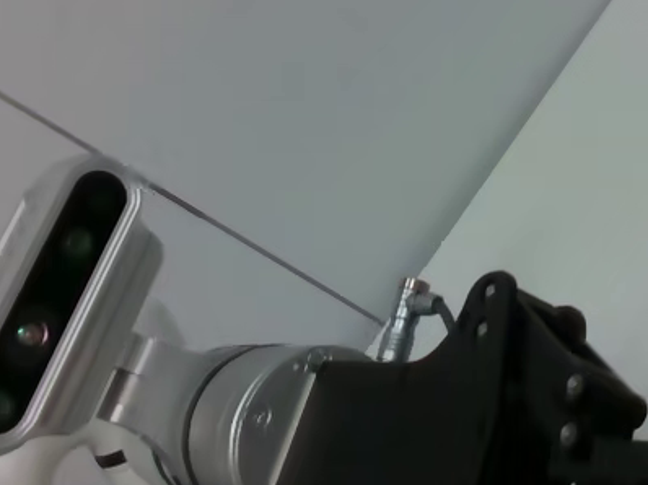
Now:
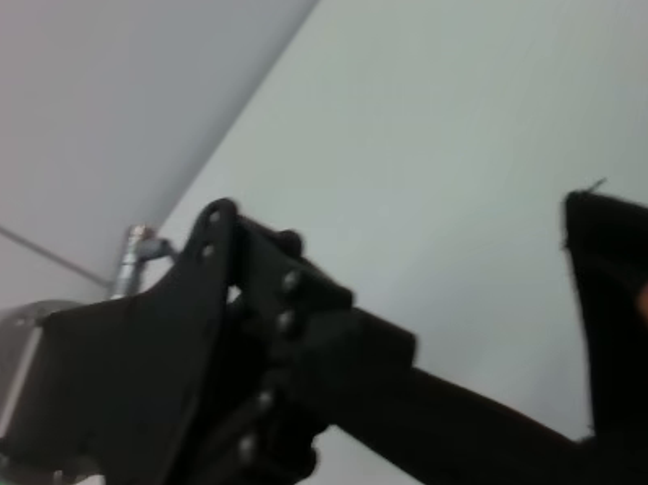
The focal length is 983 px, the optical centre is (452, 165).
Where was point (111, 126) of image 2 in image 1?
[381, 170]
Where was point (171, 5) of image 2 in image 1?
[437, 54]
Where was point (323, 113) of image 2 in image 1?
[581, 158]
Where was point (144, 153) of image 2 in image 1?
[410, 197]
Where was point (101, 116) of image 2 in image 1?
[372, 161]
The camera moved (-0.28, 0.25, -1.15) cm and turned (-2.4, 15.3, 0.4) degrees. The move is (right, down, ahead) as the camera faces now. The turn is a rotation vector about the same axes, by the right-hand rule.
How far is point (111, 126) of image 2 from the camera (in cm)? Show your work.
Same point in image 1: (381, 170)
Lens distortion: small
Without the rotation = (381, 170) rotated by (2.4, -15.3, -0.4) degrees = (105, 129)
Disparity in x = 105 − 111 = -6 px, too small to triangulate
Depth by eye ≈ 75.1 cm
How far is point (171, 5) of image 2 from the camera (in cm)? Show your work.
Same point in image 1: (437, 54)
Lens distortion: small
Without the rotation = (437, 54) rotated by (2.4, -15.3, -0.4) degrees = (165, 7)
Disparity in x = 165 − 171 = -6 px, too small to triangulate
Depth by eye ≈ 75.6 cm
